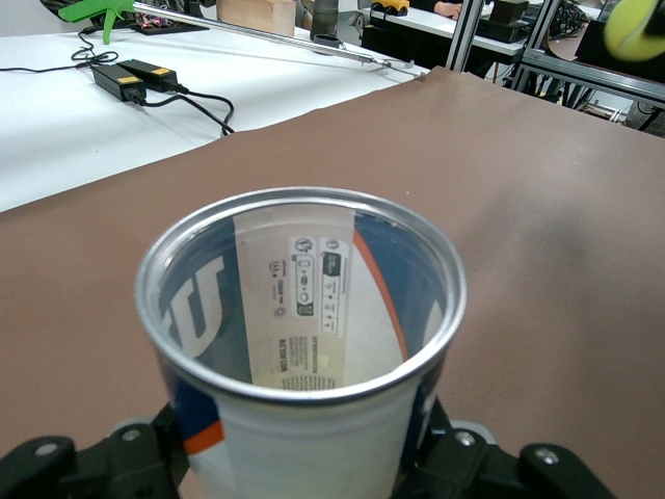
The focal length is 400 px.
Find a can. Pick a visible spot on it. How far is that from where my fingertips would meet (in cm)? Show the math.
Where the fingertips would meet: pixel (310, 406), depth ≈ 16.4 cm
Can: pixel (301, 309), depth ≈ 17.1 cm
Ahead = object depth − fingertip depth = 17.1 − 16.4 = 0.7 cm
Right of the fingertips ≈ -0.4 cm
Down from the fingertips ≈ -3.9 cm
Straight-line distance = √(ahead² + right² + down²) = √(0.7² + (-0.4)² + (-3.9)²) = 4.0 cm
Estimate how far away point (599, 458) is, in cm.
28.8
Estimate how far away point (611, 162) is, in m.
0.72
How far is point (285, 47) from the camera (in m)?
1.09
